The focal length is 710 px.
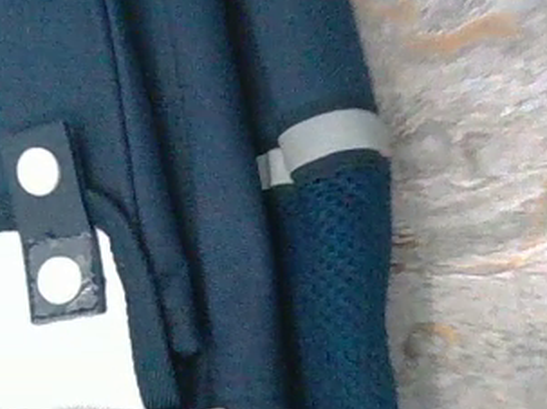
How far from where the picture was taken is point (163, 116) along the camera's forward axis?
0.20 metres

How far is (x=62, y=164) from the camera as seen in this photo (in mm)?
204

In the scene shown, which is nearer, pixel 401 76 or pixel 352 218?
pixel 352 218

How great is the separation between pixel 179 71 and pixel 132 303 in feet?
0.22

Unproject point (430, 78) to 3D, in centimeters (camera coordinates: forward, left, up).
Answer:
(22.1, -4.7, 3.8)

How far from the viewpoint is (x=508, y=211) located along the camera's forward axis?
204 mm

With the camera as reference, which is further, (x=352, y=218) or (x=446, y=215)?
(x=446, y=215)

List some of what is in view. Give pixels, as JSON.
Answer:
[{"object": "mesh side pocket", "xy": [343, 285]}]

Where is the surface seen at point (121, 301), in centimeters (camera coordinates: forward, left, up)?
(19.7, 4.3, -2.8)

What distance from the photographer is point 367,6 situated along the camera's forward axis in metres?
0.23

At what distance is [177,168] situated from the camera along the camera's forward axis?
0.20 metres

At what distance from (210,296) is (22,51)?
9.7 centimetres

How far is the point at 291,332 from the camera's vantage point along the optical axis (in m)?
0.18

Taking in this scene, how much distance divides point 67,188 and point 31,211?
15mm

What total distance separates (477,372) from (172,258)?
0.09 metres

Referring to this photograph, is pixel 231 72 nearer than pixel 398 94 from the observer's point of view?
Yes

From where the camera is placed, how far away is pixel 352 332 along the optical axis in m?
0.17

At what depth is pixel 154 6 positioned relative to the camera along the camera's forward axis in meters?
0.21
